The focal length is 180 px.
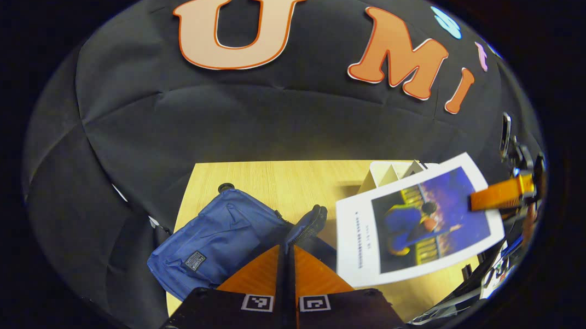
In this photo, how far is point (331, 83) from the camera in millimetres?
424

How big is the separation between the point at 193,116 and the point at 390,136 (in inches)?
27.95

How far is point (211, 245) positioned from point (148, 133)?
44.5 cm

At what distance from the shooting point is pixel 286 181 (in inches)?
23.49

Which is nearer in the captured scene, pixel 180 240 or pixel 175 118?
pixel 180 240

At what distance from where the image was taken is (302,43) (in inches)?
12.73

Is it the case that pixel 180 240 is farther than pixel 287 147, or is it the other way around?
pixel 287 147

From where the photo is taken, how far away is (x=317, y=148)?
640 mm

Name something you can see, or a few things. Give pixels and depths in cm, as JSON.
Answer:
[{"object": "blue schoolbag", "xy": [217, 238], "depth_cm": 31.2}, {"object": "wooden table", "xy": [272, 177], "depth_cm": 60.5}]

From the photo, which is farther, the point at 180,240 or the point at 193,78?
the point at 193,78

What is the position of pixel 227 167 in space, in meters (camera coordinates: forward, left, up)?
(0.620, 0.242, -0.011)

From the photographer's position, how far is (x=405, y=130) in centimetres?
58.3

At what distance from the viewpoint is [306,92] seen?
1.460 feet

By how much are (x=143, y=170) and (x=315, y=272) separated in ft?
2.19

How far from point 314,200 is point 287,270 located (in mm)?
455

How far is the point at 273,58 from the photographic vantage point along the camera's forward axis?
35.2 cm

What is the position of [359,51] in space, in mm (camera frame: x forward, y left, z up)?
(333, -173, 328)

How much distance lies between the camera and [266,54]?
1.125 ft
